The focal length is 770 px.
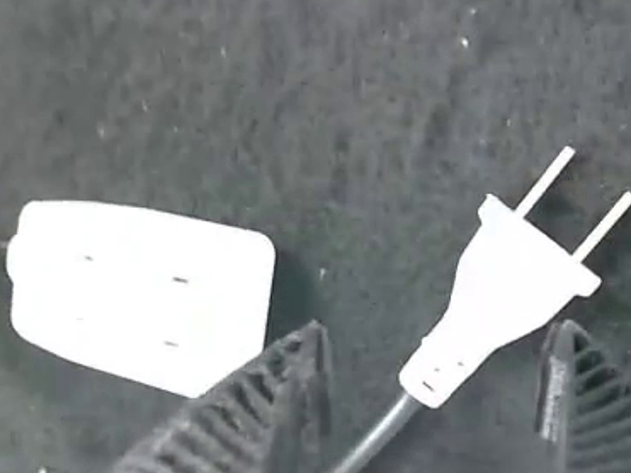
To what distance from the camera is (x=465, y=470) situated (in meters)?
0.148

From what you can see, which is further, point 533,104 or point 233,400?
point 533,104

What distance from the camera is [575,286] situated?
0.433 feet

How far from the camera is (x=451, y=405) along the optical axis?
14.8cm

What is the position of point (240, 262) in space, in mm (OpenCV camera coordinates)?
(-14, 5, 143)

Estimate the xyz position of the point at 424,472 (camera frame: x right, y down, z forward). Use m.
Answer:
(0.021, 0.047, 0.151)

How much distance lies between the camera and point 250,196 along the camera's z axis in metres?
0.159

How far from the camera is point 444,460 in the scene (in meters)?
0.149

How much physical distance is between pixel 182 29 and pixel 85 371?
0.077 meters

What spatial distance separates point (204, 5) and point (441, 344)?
0.270 ft

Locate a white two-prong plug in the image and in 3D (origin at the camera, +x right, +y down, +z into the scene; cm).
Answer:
[514, 286], at (3.6, 0.9, 13.6)

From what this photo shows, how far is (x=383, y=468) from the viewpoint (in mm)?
154

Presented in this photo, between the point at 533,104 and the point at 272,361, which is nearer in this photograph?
the point at 272,361

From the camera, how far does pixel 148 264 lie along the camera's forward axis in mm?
146

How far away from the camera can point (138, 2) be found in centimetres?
16.4

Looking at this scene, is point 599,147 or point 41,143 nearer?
point 599,147

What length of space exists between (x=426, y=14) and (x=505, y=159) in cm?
3.1

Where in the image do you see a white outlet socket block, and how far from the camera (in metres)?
(138, 293), 0.147 metres
